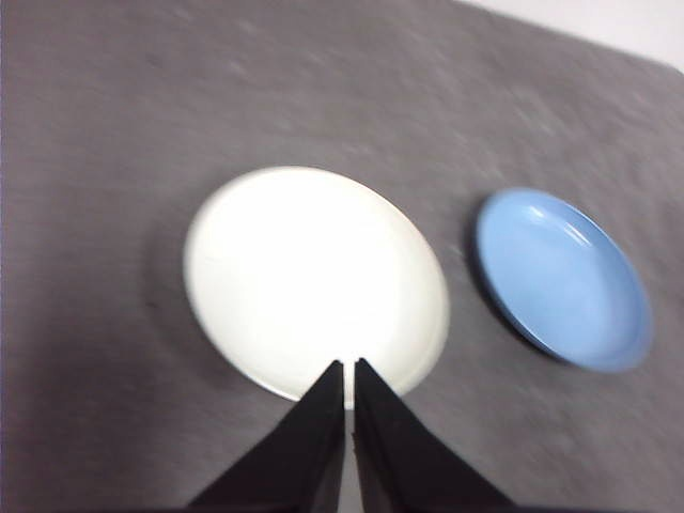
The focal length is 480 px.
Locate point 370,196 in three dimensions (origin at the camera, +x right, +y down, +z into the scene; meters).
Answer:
(0.018, -0.054, 0.424)

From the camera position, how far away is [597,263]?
52.8 centimetres

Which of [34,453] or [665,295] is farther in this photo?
[665,295]

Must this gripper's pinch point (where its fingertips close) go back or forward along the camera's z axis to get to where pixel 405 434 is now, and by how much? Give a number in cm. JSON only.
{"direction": "back", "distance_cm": 3.8}

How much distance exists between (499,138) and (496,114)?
0.152ft

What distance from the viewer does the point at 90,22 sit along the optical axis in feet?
1.418

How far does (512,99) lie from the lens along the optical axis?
2.182ft

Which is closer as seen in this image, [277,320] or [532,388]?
[277,320]

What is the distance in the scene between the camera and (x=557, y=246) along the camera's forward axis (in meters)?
0.523

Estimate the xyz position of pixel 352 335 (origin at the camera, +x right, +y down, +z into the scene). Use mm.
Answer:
(2, 59, 369)

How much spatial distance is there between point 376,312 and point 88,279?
0.676ft

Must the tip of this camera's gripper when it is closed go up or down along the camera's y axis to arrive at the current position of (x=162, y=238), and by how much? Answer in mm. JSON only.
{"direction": "up", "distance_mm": 43}

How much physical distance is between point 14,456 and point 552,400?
0.381 meters

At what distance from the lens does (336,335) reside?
0.364 m

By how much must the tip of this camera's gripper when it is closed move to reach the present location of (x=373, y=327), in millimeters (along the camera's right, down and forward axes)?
(17, 26, 256)

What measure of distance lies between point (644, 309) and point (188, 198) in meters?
0.447

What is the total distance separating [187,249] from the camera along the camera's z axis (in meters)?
0.355

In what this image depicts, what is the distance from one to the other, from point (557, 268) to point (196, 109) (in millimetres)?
385

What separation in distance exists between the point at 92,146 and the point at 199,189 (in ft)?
0.268

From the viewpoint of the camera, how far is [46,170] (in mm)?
342

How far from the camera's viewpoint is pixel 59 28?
416mm

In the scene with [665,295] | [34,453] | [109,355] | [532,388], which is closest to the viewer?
[34,453]

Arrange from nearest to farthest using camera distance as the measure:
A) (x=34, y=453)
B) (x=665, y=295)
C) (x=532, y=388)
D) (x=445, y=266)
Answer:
(x=34, y=453), (x=532, y=388), (x=445, y=266), (x=665, y=295)

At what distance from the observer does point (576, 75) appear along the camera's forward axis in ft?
2.599

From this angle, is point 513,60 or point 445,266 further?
point 513,60

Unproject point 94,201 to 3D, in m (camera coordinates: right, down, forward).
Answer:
(-0.180, -0.039, 0.344)

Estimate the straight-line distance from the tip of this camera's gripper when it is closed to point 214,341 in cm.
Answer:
20.0
